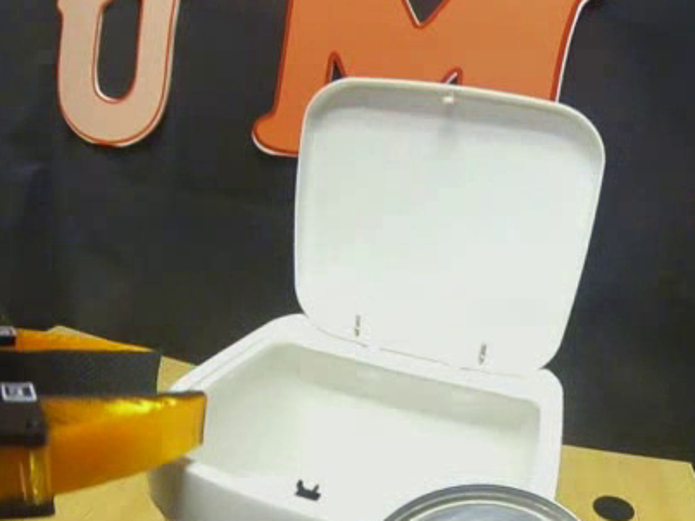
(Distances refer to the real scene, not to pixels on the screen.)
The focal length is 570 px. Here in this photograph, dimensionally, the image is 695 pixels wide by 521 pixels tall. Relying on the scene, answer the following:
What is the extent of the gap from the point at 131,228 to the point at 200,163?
0.170 m

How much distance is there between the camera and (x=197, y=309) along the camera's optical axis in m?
0.734

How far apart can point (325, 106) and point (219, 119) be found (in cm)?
32.3

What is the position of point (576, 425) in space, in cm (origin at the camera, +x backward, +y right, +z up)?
(-58.2, 26.7, -22.0)

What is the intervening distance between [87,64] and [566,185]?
678mm

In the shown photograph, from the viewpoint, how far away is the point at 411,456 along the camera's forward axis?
1.259 ft

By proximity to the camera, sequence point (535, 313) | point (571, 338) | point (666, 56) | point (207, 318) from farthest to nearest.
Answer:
point (207, 318)
point (571, 338)
point (666, 56)
point (535, 313)

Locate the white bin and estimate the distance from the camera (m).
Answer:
(354, 468), 0.406 m

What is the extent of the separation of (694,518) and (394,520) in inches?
21.96

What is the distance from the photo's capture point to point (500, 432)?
33.9cm

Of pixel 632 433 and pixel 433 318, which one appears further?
pixel 632 433

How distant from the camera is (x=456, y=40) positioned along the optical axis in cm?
46.6

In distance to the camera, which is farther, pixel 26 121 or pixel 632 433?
pixel 26 121

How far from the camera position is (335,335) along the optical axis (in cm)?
37.2

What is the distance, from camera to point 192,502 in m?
0.219

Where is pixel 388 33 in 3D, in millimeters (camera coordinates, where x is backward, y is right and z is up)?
(-489, 28, 247)

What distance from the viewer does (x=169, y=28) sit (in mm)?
590

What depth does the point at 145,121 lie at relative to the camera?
2.134 feet
